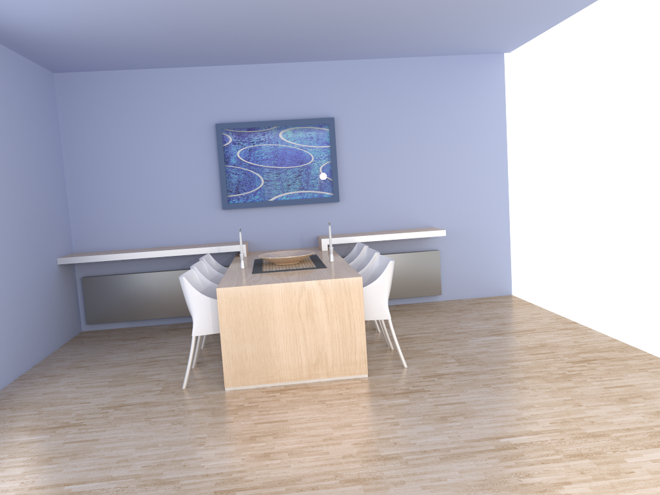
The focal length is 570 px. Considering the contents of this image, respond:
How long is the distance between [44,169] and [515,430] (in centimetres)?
472

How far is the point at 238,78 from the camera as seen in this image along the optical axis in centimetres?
602

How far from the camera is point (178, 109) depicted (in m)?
5.99

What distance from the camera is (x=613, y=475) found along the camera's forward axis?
2.52 metres

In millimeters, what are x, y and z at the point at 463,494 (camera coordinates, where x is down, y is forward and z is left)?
(1057, 2451, -573)

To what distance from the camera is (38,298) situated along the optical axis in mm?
5068

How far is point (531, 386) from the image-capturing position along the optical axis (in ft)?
12.0

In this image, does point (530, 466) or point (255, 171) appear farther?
point (255, 171)

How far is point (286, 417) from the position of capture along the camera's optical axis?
11.2 feet

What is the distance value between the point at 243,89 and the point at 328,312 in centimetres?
310

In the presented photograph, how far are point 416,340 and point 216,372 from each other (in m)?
1.70

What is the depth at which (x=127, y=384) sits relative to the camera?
4.22 metres

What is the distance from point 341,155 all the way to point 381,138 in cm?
47

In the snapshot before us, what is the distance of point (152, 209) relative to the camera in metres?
6.06

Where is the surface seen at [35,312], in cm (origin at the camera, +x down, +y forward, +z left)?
(57, 499, 257)

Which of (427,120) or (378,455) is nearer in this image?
(378,455)

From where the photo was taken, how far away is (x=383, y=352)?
4618 millimetres

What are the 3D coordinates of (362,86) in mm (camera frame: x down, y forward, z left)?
(-1732, 6157, -351)

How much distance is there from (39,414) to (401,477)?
248cm

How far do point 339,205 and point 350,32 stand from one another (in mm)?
1885

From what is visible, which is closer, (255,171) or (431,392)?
(431,392)

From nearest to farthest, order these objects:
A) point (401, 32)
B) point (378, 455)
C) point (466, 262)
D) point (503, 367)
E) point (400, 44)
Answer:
point (378, 455)
point (503, 367)
point (401, 32)
point (400, 44)
point (466, 262)

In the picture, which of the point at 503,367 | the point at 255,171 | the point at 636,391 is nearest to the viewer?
the point at 636,391
